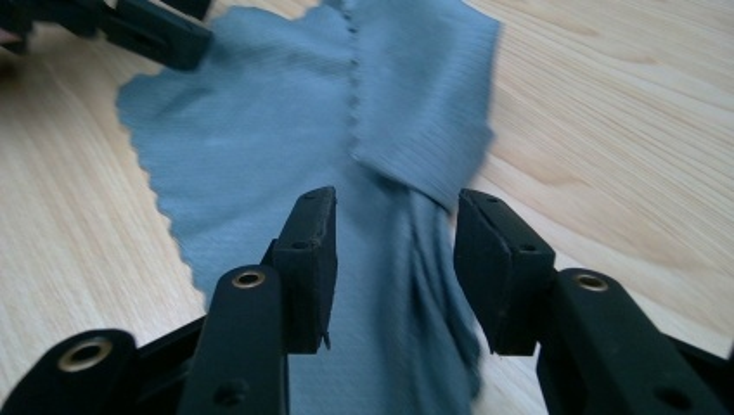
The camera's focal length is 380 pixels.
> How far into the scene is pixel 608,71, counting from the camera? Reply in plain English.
Estimated at 19.3 cm.
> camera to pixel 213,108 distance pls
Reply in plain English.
Close to 18.6 cm.
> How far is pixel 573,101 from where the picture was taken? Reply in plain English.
Roughly 18.3 cm from the viewpoint.
